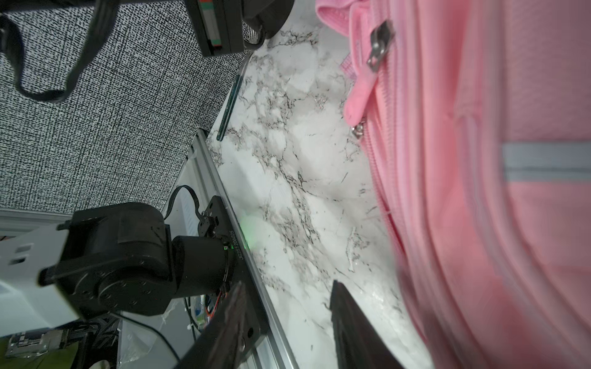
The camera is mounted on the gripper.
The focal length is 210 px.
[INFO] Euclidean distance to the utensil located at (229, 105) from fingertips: 36.2 cm
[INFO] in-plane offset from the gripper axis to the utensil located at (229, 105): 11.5 cm left, 3.2 cm up
